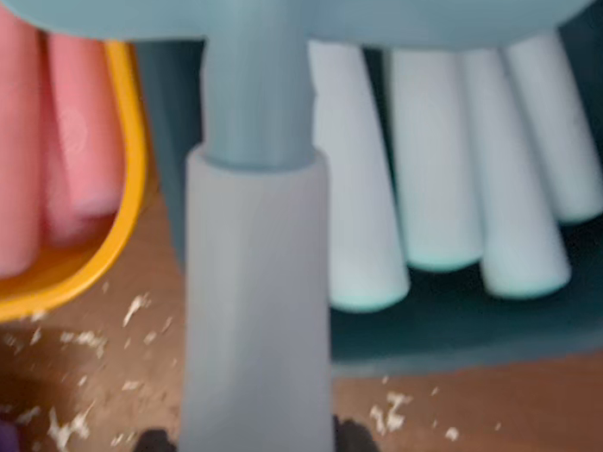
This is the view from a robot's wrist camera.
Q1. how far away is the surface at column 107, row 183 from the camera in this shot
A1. Approx. 20.3 cm.

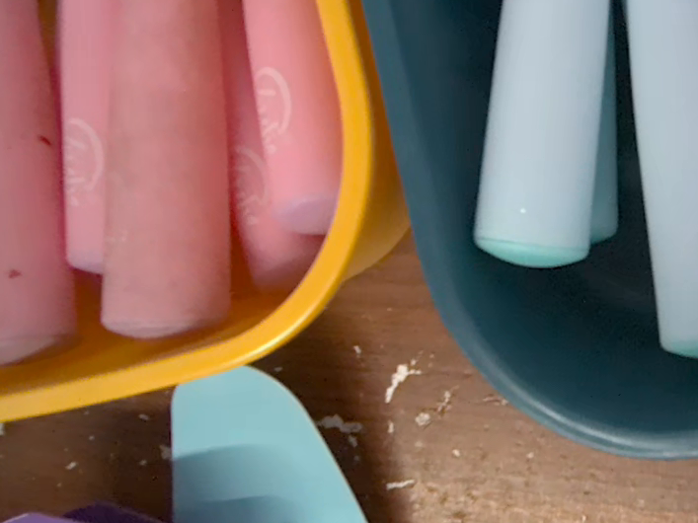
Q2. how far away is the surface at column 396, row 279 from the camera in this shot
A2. Approx. 22.4 cm.

